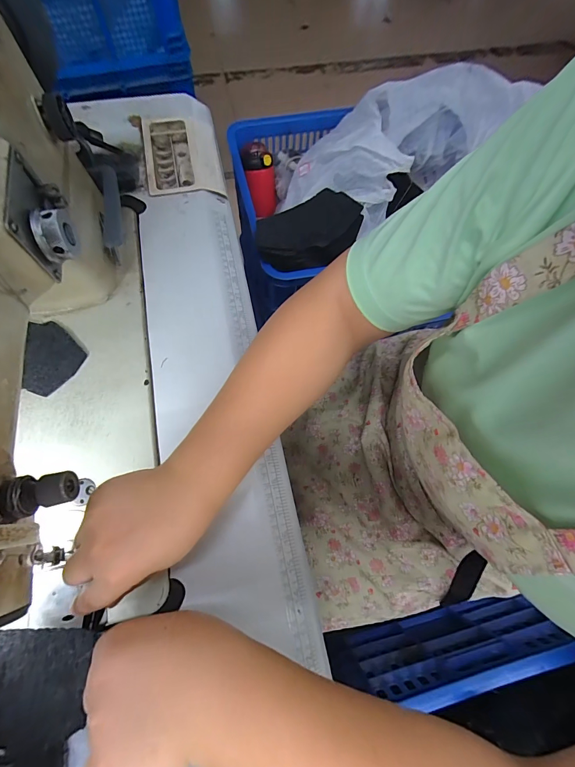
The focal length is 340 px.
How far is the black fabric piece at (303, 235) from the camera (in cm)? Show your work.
Edge pixels: (259, 256), (362, 207)
Actual span ≈ 19.8 cm
Apparent span = √((362 - 259)² + (256 - 207)²) = 114 px
Depth = focal length × actual span / apparent span = 340 × 19.8 / 114 = 59.1 cm
